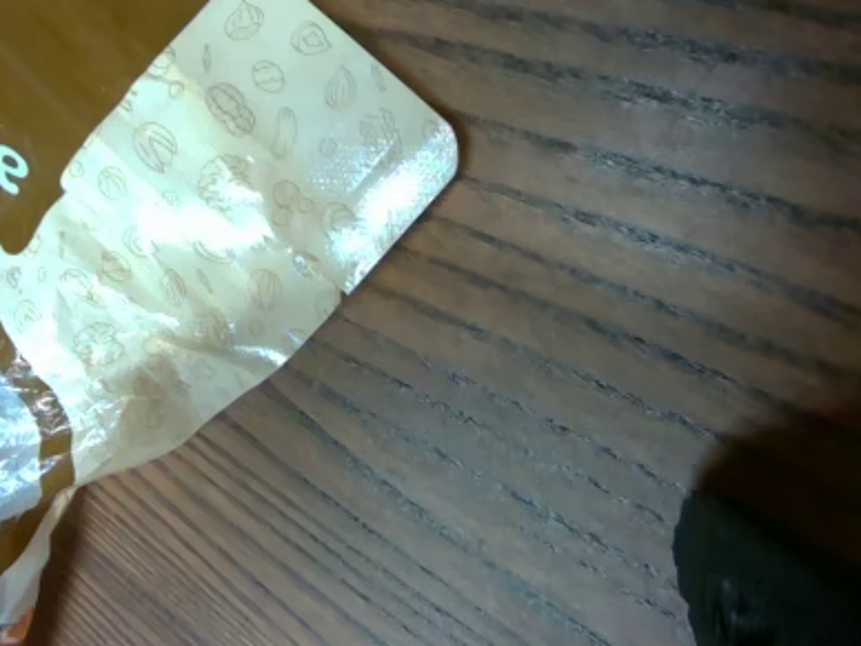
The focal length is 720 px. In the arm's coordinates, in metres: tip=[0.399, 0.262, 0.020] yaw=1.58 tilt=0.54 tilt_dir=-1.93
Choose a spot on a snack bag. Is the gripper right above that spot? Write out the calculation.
Snack bag: pixel (83, 167)
Going straight down, the gripper lands at: (416, 436)
Gap right in the picture ≈ -0.048 m
Gap up in the picture ≈ 0.043 m
Picture right, in the arm's axes = (cos(yaw), sin(yaw)) = (cos(1.58), sin(1.58)) = (-0.009, 1.000)
Picture up, in the arm's axes = (-sin(yaw), cos(yaw)) = (-1.000, -0.009)
Move = gap right × picture right + gap up × picture up = -0.048 × (-0.009, 1.000) + 0.043 × (-1.000, -0.009) = (-0.043, -0.048) m
Goal = tip + move = (0.399, 0.262) + (-0.043, -0.048) = (0.356, 0.214) m
Length of the move = √((-0.043)² + (-0.048)²) = 0.064 m
Lined up (within 0.02 m)? 0.064 ≥ 0.02, so no
